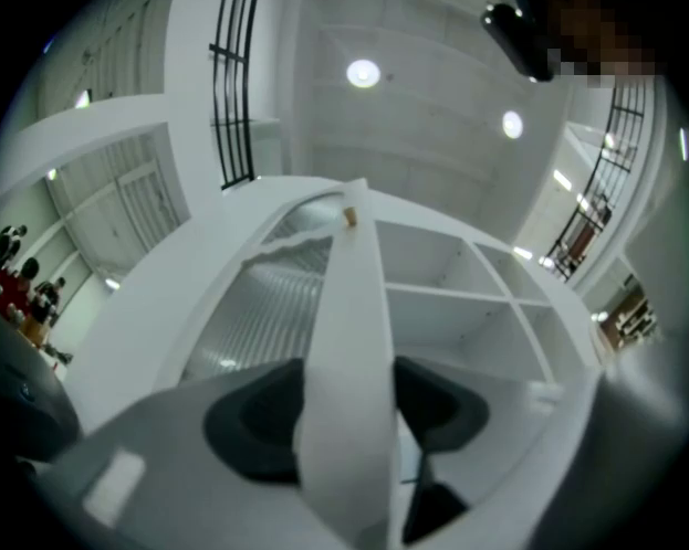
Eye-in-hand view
Operator: How far does the spot at pixel (378, 175) lie from the point of view of this shot? I need it in m. Just the number.
Robot: 3.32
Operator: Estimate the distance that separates the spot at pixel (378, 175) and the spot at pixel (494, 251). I need it in m. Just the number.
Robot: 3.48
Operator: How far back from the lens is the spot at pixel (460, 200)? I need it in m. Just the number.
Robot: 3.38
Operator: Which is closer to where the photo was taken from, the spot at pixel (476, 145) or the spot at pixel (236, 149)?
Robot: spot at pixel (236, 149)
Operator: How far does the camera sit from the spot at pixel (404, 184)? I need it in m. Just the number.
Robot: 3.38
Operator: Depth to the spot at pixel (494, 251), please. I need it in m. Just the number.
Robot: 0.55
Operator: What's the distance to the spot at pixel (457, 358) from the camera position? I need it in m. Just the number.
Robot: 0.45
